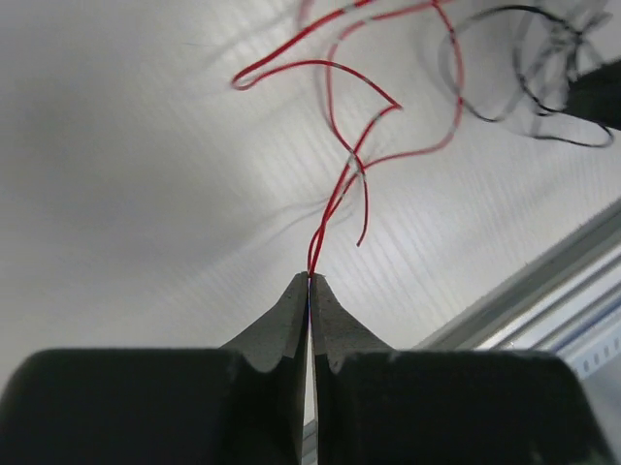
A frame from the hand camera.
Input: Camera distance of the point at (x=454, y=335)? Report lengths in centimeters.
Output: Close to 25.1 cm.
Input: Distance of the point at (x=47, y=319) from the lens? Report lengths in centimeters.
Output: Roughly 16.5 cm.
Input: Compared with the point at (x=213, y=169), is the point at (x=527, y=107) farther from the camera? Reply YES or NO.
Output: YES.
Input: Along the viewing direction, how far away is the point at (x=389, y=39)? Report lengths in centimeters.
Output: The depth is 15.0 cm.
Input: What depth does the camera see the point at (x=107, y=23) at? Report lengths in centimeters.
Output: About 12.4 cm from the camera.
